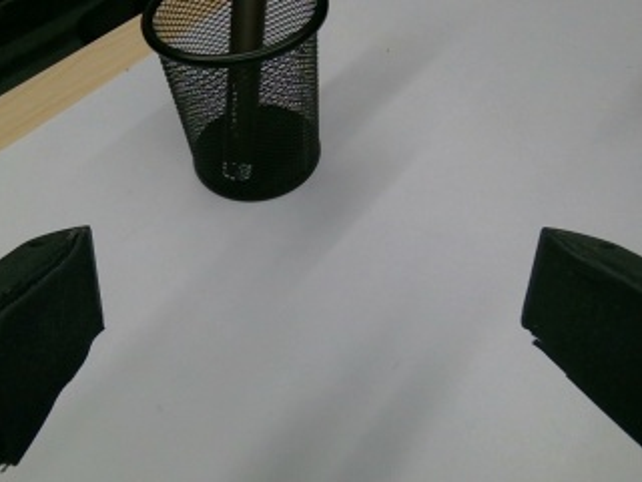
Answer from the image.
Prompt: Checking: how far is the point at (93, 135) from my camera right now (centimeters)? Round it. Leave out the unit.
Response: 29

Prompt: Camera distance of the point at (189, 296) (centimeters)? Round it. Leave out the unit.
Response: 22

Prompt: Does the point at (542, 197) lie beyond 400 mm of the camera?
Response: No

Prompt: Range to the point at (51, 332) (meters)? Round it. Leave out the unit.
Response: 0.07

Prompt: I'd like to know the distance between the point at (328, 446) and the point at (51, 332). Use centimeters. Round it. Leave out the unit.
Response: 14

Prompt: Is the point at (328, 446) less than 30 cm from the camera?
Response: Yes

